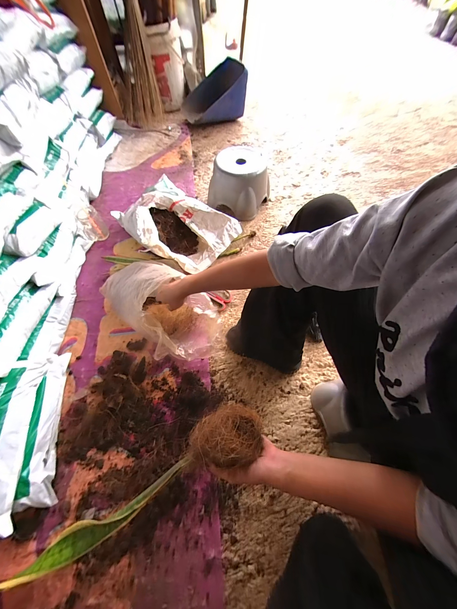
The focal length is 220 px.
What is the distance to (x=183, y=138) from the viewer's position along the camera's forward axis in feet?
4.248

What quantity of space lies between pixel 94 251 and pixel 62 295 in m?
0.262

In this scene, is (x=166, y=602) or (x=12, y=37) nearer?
(x=166, y=602)

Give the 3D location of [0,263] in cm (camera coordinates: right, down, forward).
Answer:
(-57.8, -10.4, 56.4)

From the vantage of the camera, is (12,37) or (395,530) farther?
(12,37)

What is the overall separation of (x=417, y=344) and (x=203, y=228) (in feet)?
2.453

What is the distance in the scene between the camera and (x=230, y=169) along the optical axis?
0.850 metres

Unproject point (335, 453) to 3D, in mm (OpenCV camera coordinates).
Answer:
(264, 368, 549)

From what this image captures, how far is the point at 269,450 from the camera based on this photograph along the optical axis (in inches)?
14.03

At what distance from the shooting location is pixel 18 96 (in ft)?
2.249

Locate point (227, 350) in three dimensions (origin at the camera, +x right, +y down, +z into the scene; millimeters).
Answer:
(-2, 147, 705)

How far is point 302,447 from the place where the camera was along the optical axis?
57.5 cm

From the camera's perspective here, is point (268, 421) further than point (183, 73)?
No

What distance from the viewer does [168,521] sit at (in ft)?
1.645

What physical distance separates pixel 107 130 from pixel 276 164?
0.899m

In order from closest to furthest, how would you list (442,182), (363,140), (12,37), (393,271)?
(442,182) → (393,271) → (12,37) → (363,140)

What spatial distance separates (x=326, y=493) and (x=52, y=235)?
0.967m

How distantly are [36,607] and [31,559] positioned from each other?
7.7 cm

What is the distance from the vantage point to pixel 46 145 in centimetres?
78.7

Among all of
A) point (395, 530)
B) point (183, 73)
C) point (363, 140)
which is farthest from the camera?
point (183, 73)

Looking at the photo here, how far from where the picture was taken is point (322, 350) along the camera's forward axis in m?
0.696

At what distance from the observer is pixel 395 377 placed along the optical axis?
0.885 feet

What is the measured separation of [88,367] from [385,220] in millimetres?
787
